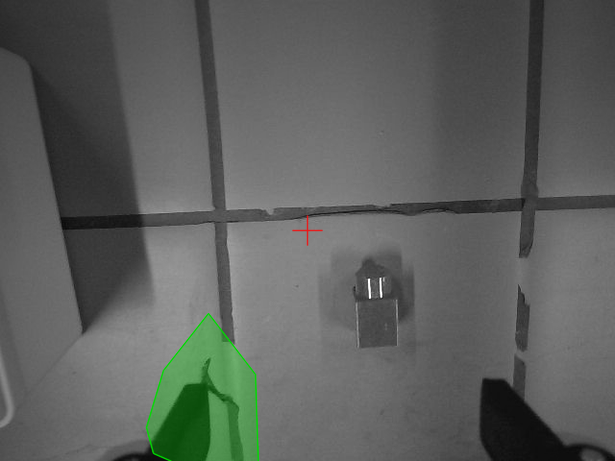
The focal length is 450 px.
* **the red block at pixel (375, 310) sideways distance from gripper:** 4 centimetres to the right.
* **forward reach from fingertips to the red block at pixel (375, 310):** 16 centimetres.
